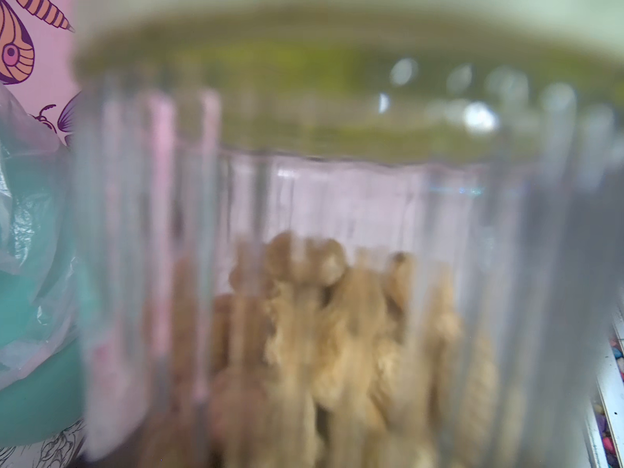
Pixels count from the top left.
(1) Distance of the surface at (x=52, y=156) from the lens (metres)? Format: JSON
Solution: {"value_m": 0.172}
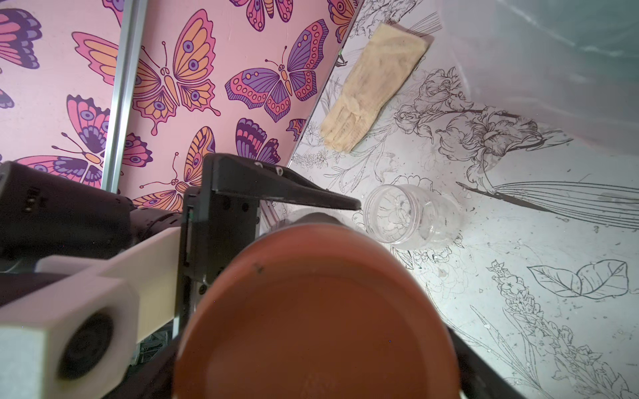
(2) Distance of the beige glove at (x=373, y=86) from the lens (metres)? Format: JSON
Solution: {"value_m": 0.440}
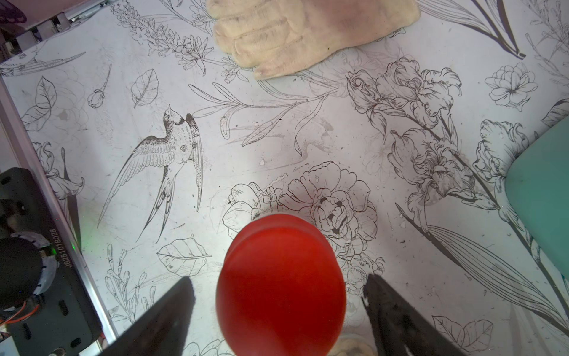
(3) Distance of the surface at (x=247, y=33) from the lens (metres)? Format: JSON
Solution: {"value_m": 0.242}
